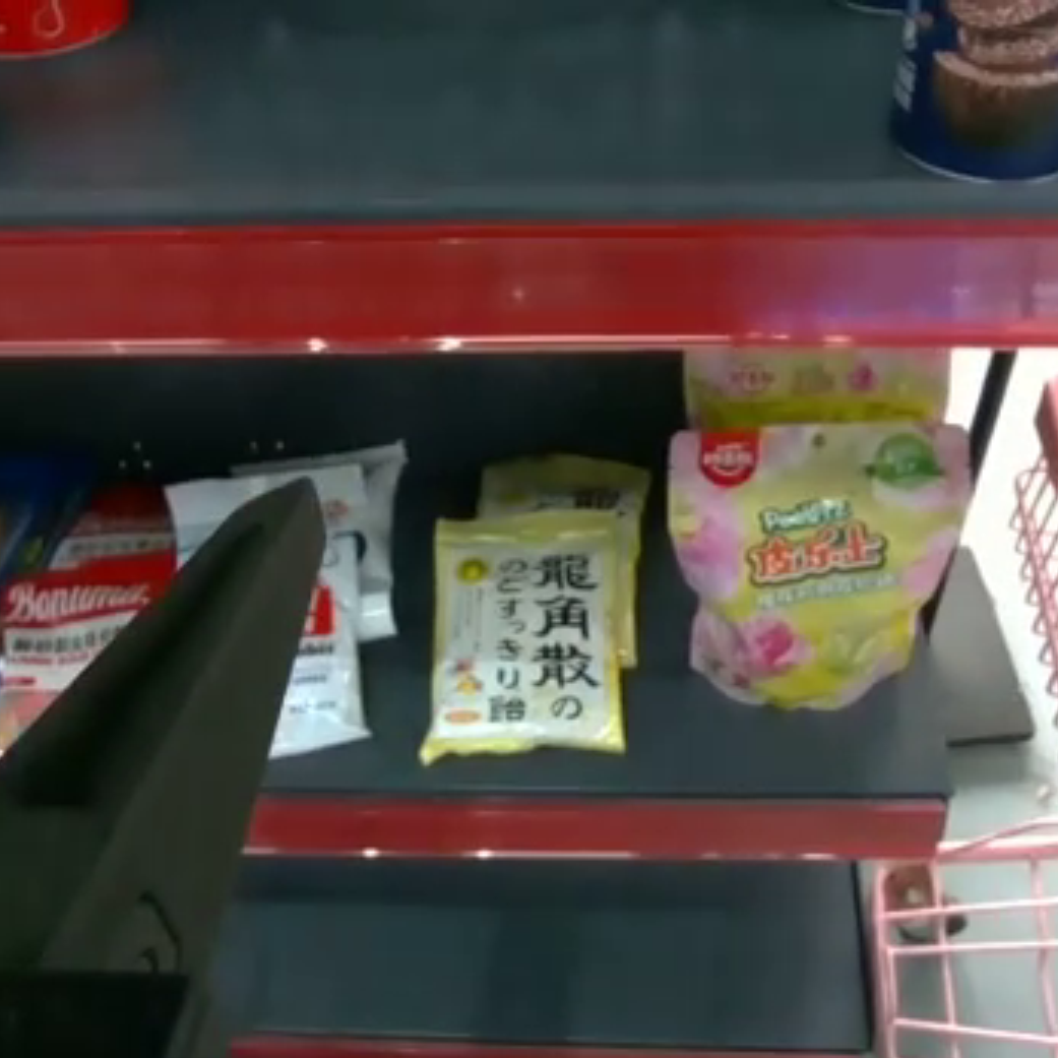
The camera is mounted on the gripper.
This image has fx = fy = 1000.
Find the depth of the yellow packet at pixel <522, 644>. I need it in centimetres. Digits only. 69.3
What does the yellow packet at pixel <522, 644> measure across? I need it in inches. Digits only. 4.8
